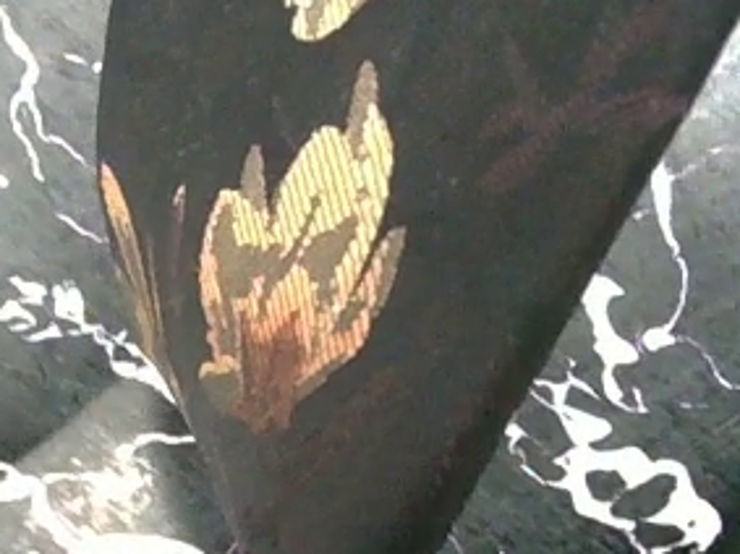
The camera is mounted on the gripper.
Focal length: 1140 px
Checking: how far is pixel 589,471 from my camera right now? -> 26.6 centimeters
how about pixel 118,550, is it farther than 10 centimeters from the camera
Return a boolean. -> true
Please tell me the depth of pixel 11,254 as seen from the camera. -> 25.2 centimeters
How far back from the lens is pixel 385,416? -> 8.6 centimeters
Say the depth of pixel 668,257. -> 24.4 centimeters
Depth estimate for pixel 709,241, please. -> 24.2 centimeters
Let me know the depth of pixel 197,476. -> 27.3 centimeters
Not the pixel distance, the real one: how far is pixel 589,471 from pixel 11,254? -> 14.1 centimeters
